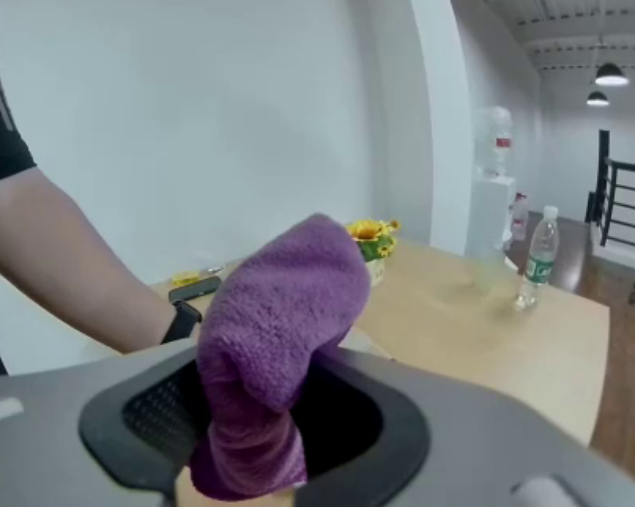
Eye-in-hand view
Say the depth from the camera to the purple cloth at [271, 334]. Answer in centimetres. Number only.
8.2

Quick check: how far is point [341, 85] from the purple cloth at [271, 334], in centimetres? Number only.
115.2

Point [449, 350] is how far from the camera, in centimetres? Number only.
44.7

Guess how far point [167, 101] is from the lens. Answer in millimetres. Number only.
565

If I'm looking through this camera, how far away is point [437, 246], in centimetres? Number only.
128.7

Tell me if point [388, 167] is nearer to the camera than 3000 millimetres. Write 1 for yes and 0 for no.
1

